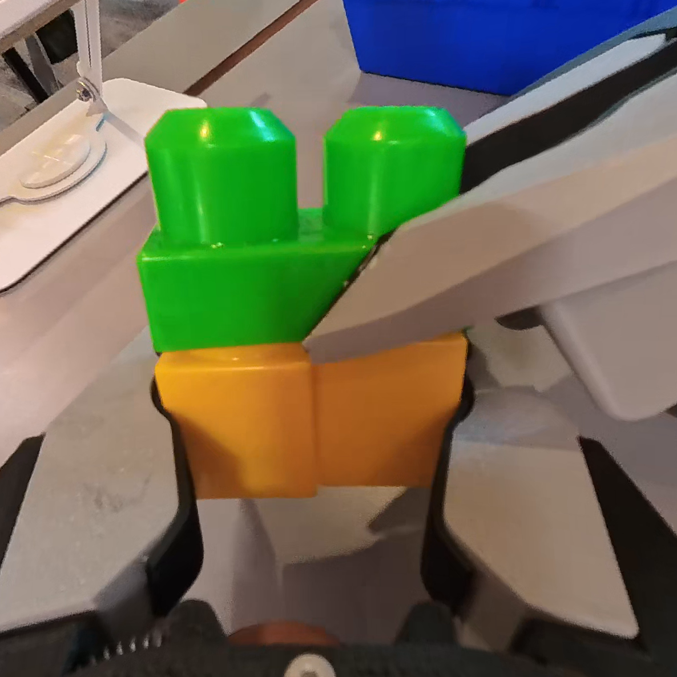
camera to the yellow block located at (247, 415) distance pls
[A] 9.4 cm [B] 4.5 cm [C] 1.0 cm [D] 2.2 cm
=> [A]
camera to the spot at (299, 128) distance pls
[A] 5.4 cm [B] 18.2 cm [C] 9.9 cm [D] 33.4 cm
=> [D]
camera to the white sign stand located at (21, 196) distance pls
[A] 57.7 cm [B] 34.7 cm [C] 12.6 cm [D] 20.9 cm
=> [B]
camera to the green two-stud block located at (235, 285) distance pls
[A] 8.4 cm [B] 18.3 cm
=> [A]
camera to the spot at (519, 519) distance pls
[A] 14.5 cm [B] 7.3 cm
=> [B]
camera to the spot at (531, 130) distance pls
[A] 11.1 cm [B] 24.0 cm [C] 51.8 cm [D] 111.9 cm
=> [A]
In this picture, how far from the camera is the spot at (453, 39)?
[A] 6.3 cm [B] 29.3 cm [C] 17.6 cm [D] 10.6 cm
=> [B]
